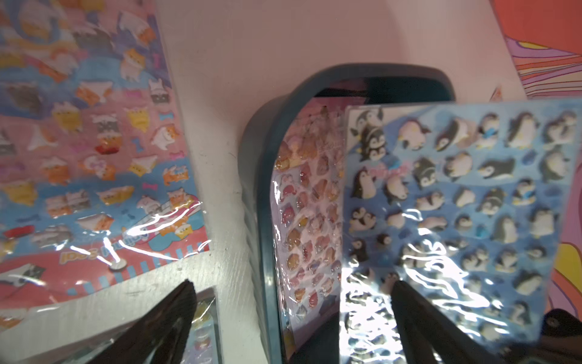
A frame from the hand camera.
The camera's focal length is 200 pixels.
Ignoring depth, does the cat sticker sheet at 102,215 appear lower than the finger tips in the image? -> No.
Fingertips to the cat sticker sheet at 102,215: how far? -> Roughly 4.1 inches.
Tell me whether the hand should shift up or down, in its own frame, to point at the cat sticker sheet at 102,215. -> Up.
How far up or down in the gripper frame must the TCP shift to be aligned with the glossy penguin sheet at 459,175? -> Up: 2.0 inches.
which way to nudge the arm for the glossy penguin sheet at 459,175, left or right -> Right.
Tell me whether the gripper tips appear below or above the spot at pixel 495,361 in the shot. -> Above.
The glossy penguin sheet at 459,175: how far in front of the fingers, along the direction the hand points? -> Roughly 0.6 inches.
